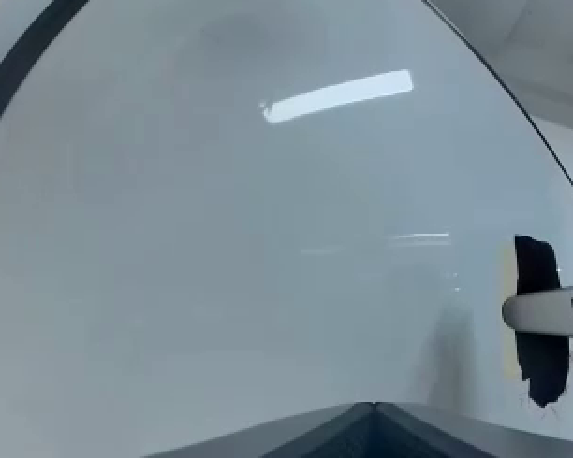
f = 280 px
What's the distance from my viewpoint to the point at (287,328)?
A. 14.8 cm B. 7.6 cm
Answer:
A. 14.8 cm
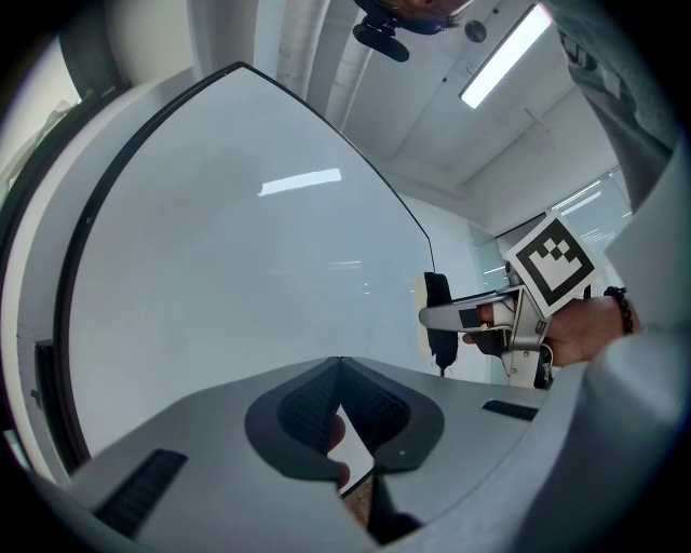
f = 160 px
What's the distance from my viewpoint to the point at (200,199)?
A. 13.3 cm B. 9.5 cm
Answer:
A. 13.3 cm
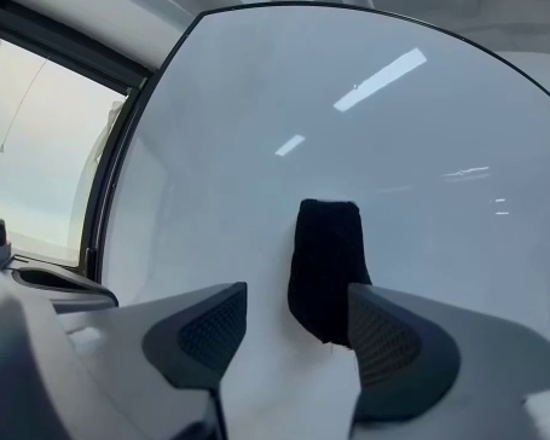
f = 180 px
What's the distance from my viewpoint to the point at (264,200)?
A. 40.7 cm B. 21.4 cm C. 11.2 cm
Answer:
B. 21.4 cm
